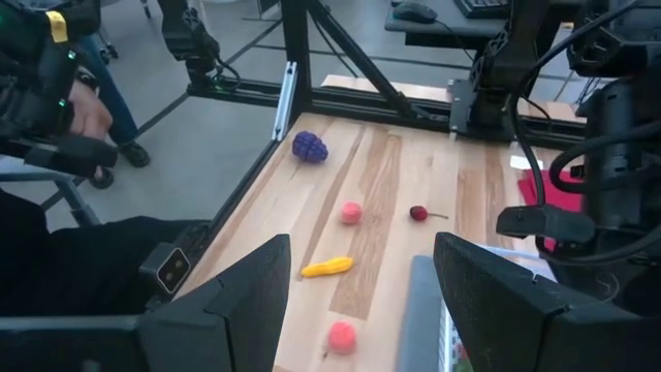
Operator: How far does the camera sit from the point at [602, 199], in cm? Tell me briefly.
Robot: Roughly 23.4 cm.
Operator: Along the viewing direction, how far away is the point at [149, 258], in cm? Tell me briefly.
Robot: Looks like 38.0 cm.
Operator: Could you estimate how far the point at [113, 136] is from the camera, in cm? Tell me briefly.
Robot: Close to 188.4 cm.
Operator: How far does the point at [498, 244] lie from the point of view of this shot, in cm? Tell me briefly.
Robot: Maybe 45.3 cm.
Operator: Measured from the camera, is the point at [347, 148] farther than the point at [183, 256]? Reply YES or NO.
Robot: YES
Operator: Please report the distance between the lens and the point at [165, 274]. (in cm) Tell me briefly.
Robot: Close to 38.3 cm.
